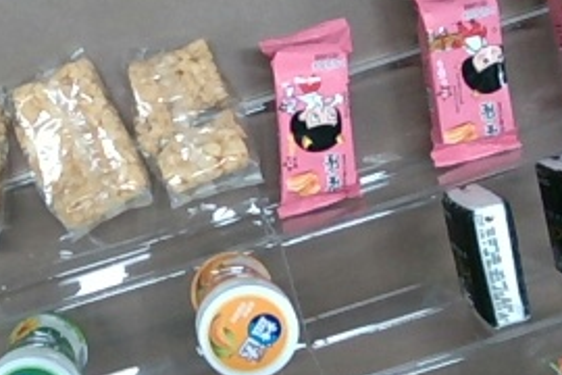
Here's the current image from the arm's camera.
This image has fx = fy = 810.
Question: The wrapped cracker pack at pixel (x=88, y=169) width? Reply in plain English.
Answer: Measured across, the wrapped cracker pack at pixel (x=88, y=169) comes to 0.070 metres.

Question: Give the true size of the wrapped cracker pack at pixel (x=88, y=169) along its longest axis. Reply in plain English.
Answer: The true length of the wrapped cracker pack at pixel (x=88, y=169), not its pixel size, is 0.108 metres.

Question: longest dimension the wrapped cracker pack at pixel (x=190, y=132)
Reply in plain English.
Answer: The real-world length of the wrapped cracker pack at pixel (x=190, y=132) comes to approximately 0.102 metres.

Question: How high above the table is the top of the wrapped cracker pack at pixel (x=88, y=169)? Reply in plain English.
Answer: Measured up from the table, the highest point of the wrapped cracker pack at pixel (x=88, y=169) is at 0.057 metres.

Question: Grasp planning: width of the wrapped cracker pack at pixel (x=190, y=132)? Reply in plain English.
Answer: The real-world width of the wrapped cracker pack at pixel (x=190, y=132) is close to 0.070 metres.

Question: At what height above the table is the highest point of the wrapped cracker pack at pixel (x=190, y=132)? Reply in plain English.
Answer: Measured up from the table, the highest point of the wrapped cracker pack at pixel (x=190, y=132) is at 0.058 metres.

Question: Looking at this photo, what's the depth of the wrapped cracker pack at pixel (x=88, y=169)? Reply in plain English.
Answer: The range from the camera to the wrapped cracker pack at pixel (x=88, y=169) is 0.542 metres.

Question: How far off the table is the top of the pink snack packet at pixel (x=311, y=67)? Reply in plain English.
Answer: The top of the pink snack packet at pixel (x=311, y=67) is 0.068 metres above the table.

